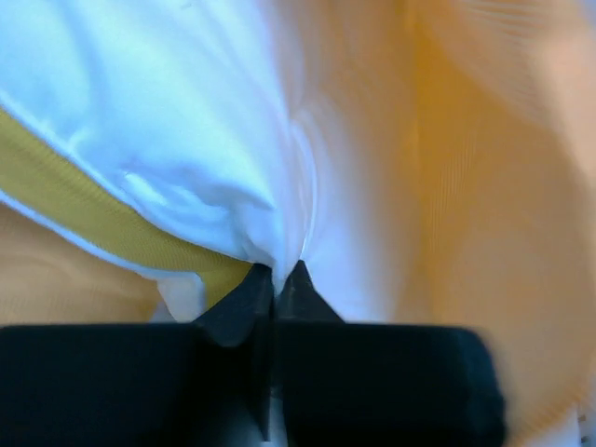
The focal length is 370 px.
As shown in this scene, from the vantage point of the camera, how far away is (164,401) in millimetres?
35

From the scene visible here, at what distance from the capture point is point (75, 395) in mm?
30

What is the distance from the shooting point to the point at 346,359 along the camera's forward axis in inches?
1.27

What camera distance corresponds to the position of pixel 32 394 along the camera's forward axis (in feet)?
0.100

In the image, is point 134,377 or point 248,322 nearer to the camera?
point 134,377

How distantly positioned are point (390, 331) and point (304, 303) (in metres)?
0.063

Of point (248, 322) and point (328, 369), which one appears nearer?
point (328, 369)

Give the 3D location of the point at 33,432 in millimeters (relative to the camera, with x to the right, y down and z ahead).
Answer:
(-21, 16, 29)

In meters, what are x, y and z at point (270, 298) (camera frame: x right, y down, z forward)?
(-0.008, 0.021, 0.105)

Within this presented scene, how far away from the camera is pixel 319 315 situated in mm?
87

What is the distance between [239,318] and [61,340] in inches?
2.08

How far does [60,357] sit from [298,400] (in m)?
0.022

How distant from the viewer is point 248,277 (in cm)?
11.8

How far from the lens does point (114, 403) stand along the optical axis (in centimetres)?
3.0

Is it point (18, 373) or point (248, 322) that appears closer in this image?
point (18, 373)

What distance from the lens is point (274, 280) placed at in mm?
118
